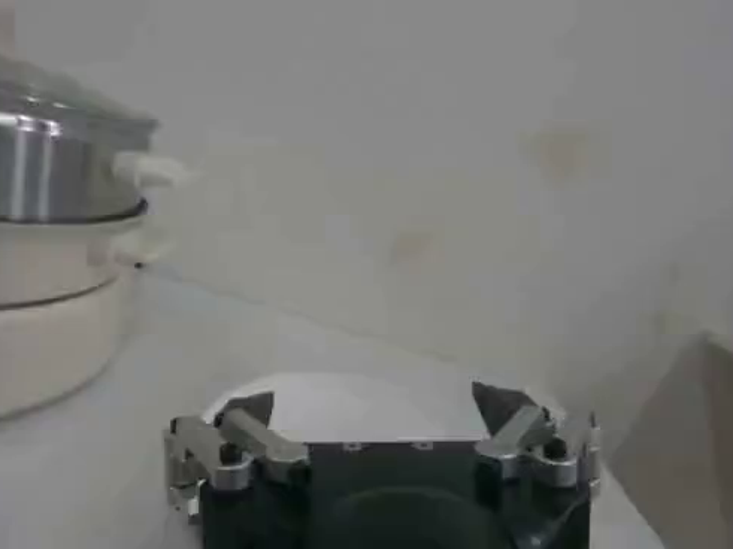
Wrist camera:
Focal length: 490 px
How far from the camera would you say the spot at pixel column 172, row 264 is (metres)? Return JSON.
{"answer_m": 0.680}
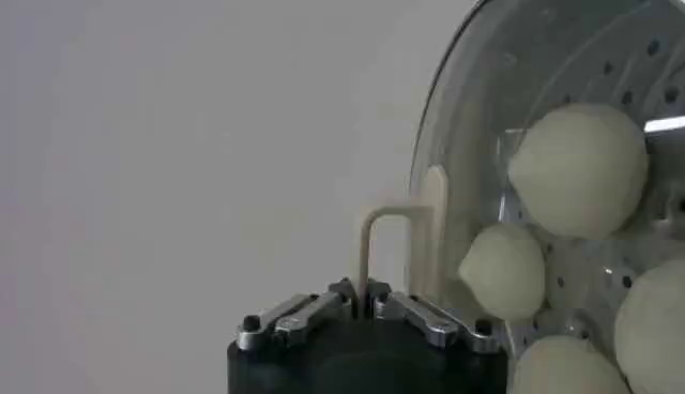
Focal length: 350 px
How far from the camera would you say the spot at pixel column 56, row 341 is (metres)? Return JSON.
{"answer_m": 0.500}
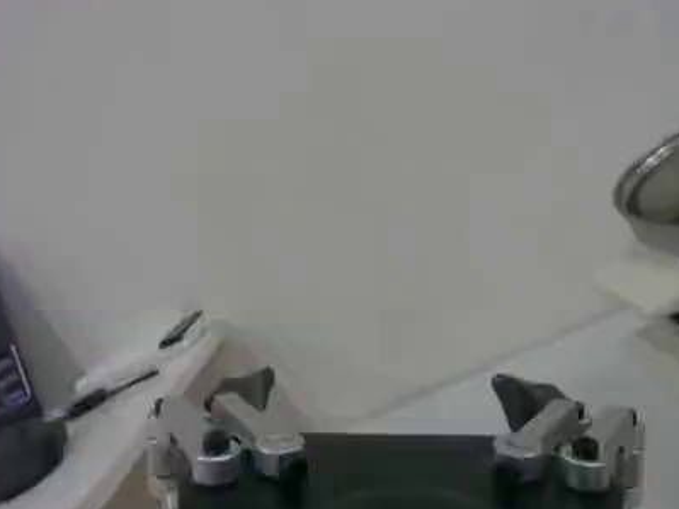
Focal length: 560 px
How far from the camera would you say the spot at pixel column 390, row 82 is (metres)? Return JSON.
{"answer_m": 0.643}
